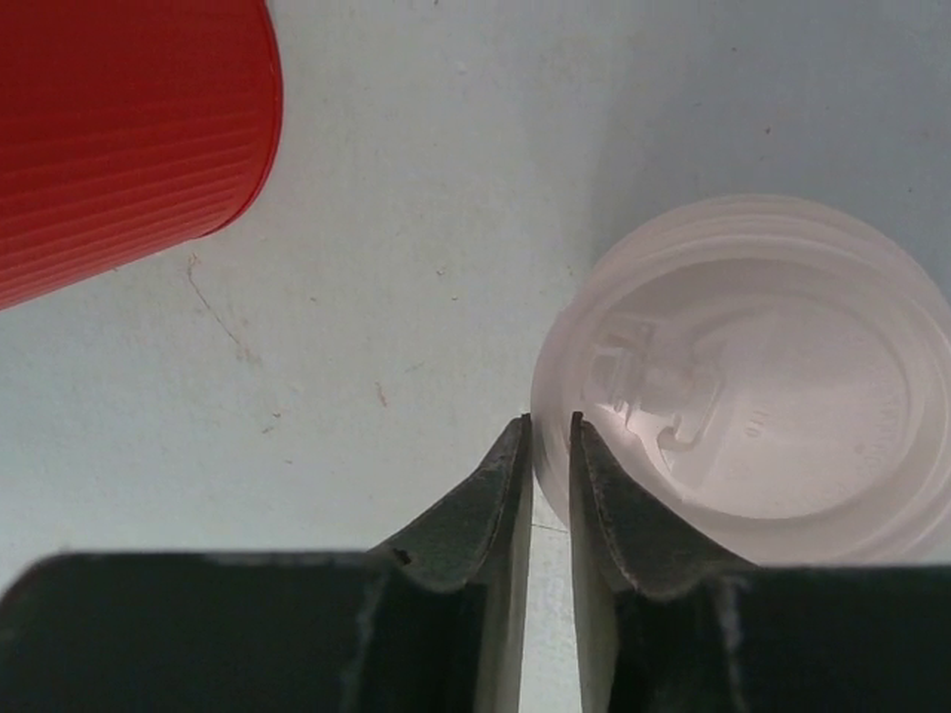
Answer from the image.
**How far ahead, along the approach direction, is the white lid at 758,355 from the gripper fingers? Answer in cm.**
1.1cm or so.

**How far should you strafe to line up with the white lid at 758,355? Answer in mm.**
That's 47mm right.

